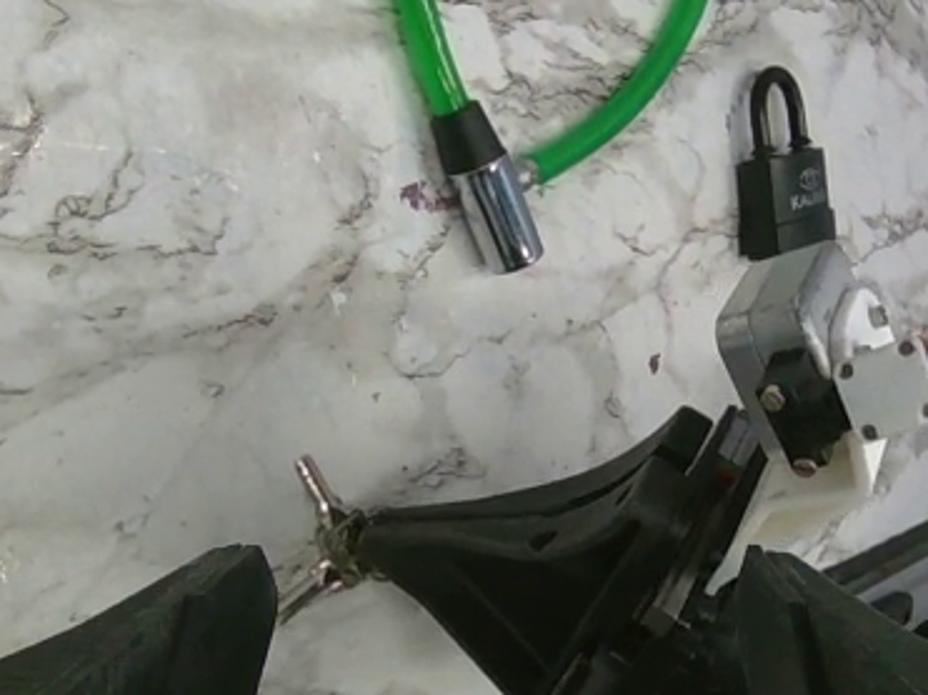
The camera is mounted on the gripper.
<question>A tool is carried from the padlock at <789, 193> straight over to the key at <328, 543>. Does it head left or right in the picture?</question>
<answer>left</answer>
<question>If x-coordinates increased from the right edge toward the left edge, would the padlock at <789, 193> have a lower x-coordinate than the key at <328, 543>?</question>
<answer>yes</answer>
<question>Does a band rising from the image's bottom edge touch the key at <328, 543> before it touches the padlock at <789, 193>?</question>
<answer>yes</answer>
